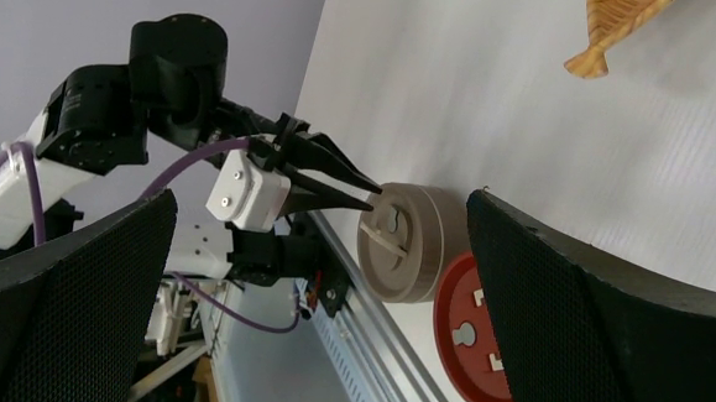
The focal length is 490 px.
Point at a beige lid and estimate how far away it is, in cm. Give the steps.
Pixel: (413, 231)
Edge pixels: (413, 184), (413, 302)
Size in the image = 302 − 184 = 118 px
Real size ≈ 10.8 cm
Depth = focal length × real size ÷ size in the image = 490 × 10.8 ÷ 118 = 44.8 cm
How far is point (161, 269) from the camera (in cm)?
13.6
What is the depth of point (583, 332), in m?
0.083
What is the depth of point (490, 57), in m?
0.463
